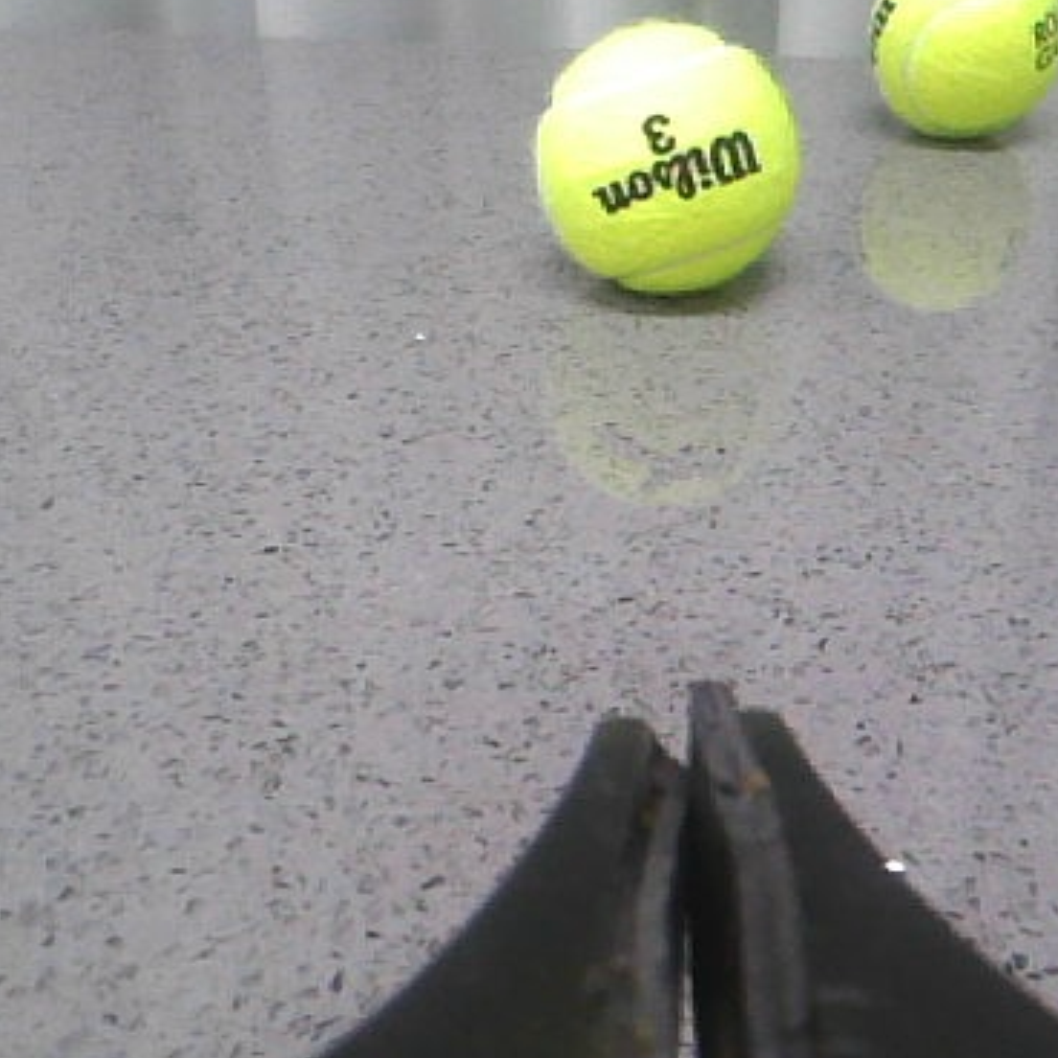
<question>Give a pixel on a Wilson ball, and its distance along the optical axis in cm.</question>
<answer>(671, 153), 32.8 cm</answer>
